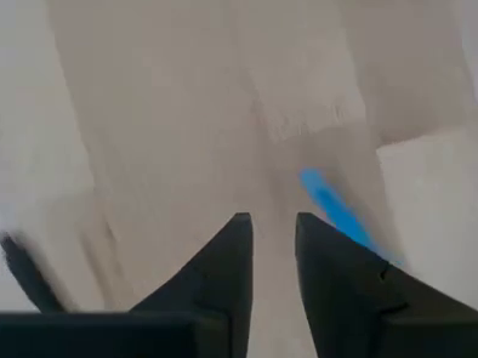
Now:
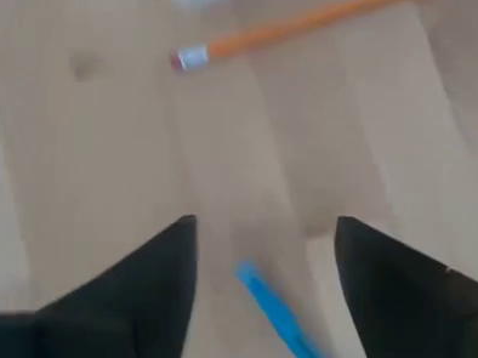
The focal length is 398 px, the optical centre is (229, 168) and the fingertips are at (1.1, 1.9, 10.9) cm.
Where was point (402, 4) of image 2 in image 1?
out of view
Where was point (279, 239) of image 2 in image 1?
[349, 149]
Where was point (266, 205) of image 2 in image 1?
[337, 113]
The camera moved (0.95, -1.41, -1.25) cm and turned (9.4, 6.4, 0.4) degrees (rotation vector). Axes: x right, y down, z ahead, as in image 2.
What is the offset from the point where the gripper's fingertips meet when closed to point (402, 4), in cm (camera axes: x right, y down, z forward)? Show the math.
In image 1: out of view, so can't triangulate
Estimated depth ~ 21.1 cm
Right of the camera ~ 9.3 cm
Down from the camera ~ -8.8 cm
From the fingertips = (right, down, depth) - fingertips = (9.3, -8.8, 21.1) - (1.1, 1.9, 10.9) = (8.2, -10.7, 10.2) cm
Would closing now pinch that exact spot? no
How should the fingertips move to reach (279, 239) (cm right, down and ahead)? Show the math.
In image 1: (349, 149)
Lens distortion: small
With the camera's turn undone = (349, 149) rotated by (-9.4, -6.4, -0.4) degrees = (302, 214)
Disparity in y = 214 - 239 = -25 px
Pixels from centre = 214 - 168 = 46 px
Depth = (focal length * move down - pixels from centre * move ahead) / disparity = (398 * (-1.41) - 46 * (-1.25)) / (-25) = (-561.18 - (-57.5)) / (-25) = -503.68 / (-25) = 20.1 cm
Right of the camera = (x - centre x) * depth / focal length = (279 - 229) * 20.1 / 398 = 2.5 cm
Down from the camera = (y - centre y) * depth / focal length = (239 - 168) * 20.1 / 398 = 3.6 cm
From the fingertips = (right, down, depth) - fingertips = (2.5, 3.6, 20.1) - (1.1, 1.9, 10.9) = (1.4, 1.7, 9.2) cm
Would closing now pinch that exact spot? no
